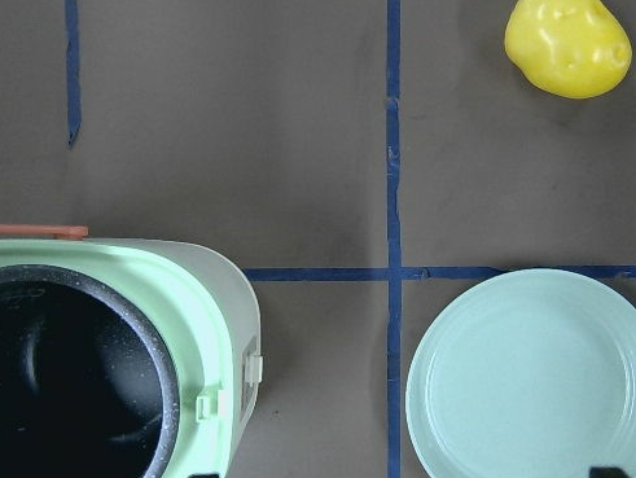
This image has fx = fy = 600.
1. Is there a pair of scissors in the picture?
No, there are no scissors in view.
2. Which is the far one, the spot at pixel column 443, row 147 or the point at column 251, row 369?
The spot at pixel column 443, row 147
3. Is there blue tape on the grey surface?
Yes, strips of blue tape run across the grey surface.
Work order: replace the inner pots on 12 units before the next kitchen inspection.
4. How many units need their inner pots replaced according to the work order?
The work order calls for inner pots to be replaced on 12 units.
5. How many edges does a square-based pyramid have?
Eight edges
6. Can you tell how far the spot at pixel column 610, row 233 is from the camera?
Approximately 17.9 inches
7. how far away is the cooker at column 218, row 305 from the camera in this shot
Approximately 12.5 inches
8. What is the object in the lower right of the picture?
It is a pale round plate.
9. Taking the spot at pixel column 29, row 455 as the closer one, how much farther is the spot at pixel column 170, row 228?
Approximately 4.3 inches
